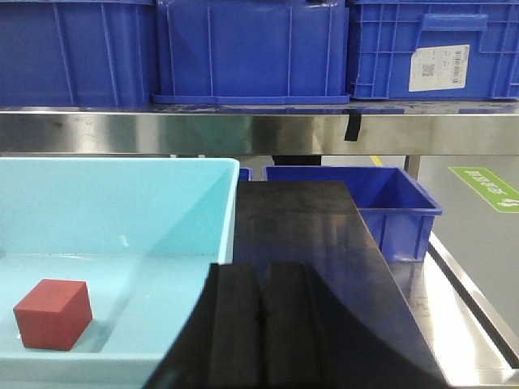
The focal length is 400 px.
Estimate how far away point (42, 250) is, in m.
0.403
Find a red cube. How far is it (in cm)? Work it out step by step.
Location: (53, 313)
Edge pixels: (14, 311), (91, 316)
Apparent span = √((91 − 14)² + (316 − 311)²) = 77 px
Actual span ≈ 5.5 cm
Depth = focal length × actual span / apparent span = 400 × 5.5 / 77 = 28.6 cm
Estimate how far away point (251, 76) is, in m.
0.730
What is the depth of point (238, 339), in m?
0.081
